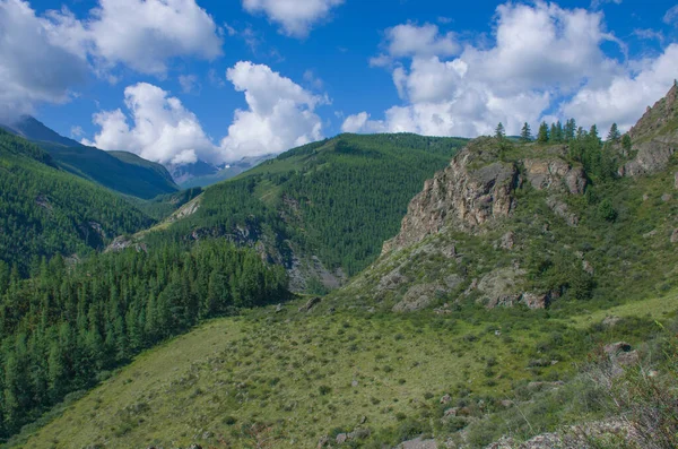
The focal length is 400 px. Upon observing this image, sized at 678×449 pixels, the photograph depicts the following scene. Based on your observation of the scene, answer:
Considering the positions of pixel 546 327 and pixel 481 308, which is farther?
pixel 481 308

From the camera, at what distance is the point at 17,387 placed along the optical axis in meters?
77.4

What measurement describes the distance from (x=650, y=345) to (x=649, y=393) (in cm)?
2430

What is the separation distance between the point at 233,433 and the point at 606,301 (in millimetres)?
56130

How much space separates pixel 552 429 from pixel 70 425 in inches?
2996

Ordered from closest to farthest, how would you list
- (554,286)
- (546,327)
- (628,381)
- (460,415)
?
1. (628,381)
2. (460,415)
3. (546,327)
4. (554,286)

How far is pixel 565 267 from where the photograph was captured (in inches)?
2734

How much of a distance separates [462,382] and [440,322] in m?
23.2

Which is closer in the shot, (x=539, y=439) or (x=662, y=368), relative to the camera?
(x=539, y=439)

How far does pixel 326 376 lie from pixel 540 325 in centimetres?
3137

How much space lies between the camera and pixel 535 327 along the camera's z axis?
56531 millimetres

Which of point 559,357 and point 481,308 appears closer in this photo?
point 559,357

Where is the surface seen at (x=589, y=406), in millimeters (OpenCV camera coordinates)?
(14579, 10597, 23375)

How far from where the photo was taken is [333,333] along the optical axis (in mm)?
73750

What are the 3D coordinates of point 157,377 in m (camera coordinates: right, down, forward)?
(-34.69, 29.18, 76.75)

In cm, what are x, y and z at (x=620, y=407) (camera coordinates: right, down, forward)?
(933, 606, 1328)

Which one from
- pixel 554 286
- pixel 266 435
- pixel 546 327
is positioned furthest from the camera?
pixel 554 286

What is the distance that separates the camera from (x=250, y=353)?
74.0 meters

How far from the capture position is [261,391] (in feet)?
185

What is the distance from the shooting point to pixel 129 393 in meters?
73.4

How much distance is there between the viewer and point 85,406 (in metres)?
73.8

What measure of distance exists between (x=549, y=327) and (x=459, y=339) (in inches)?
482

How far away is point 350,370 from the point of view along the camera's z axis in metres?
56.8
